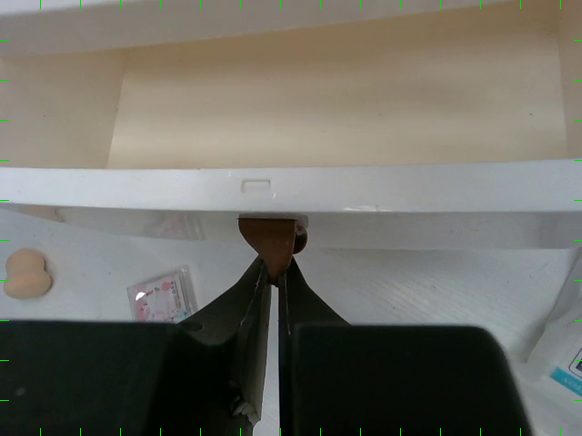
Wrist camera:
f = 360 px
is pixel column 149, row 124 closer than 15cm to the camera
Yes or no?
no

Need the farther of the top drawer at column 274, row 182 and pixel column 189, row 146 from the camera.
pixel column 189, row 146

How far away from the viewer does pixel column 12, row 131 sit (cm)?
16.1cm

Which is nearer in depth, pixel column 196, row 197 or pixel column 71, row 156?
pixel column 196, row 197

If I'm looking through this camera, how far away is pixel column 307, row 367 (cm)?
3.1cm

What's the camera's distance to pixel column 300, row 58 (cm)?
19.7cm

